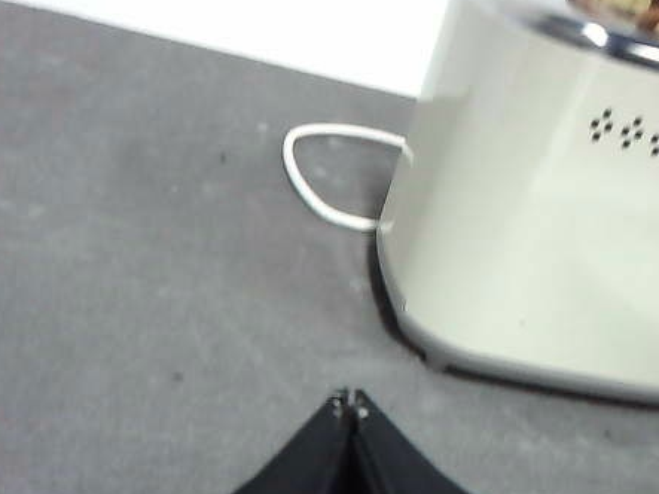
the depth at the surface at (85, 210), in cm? 41.0 centimetres
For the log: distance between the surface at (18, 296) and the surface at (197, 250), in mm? 102 millimetres
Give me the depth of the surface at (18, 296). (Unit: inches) 13.1 inches
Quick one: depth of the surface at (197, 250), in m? 0.400 metres
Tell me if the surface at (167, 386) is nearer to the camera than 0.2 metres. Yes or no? No
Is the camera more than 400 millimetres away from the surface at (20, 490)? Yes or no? No
